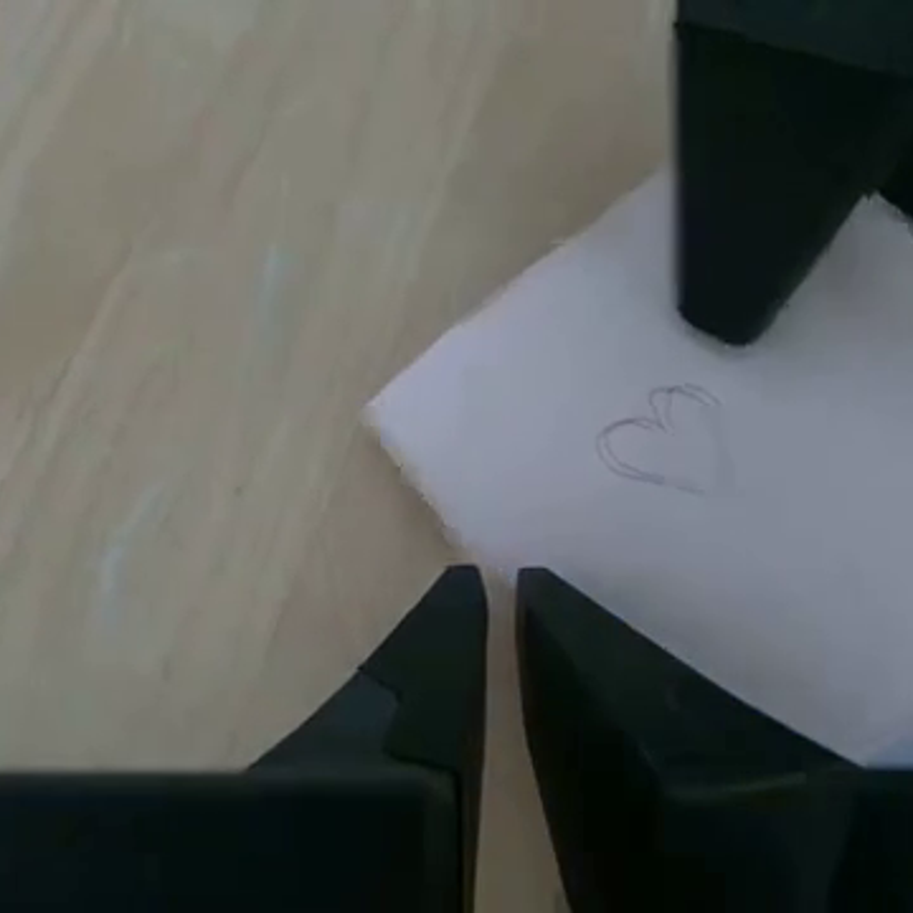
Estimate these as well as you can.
Quick one: depth of the drawn heart at (665,447)?
119 mm
Determine the physical width of the drawn heart at (665,447).
18 mm
